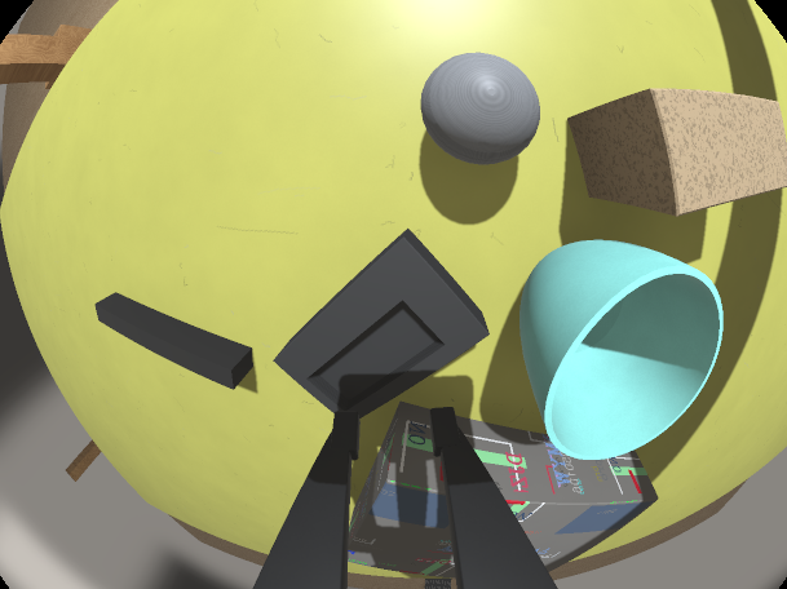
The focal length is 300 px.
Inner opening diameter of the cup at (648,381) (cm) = 7.4
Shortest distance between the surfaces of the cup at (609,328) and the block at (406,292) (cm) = 1.3
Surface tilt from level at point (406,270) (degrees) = 0
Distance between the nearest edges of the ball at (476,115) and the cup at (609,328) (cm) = 4.1
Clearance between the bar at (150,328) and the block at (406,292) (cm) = 3.0
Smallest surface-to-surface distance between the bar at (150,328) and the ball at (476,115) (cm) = 15.0
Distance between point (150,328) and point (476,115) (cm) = 21.4
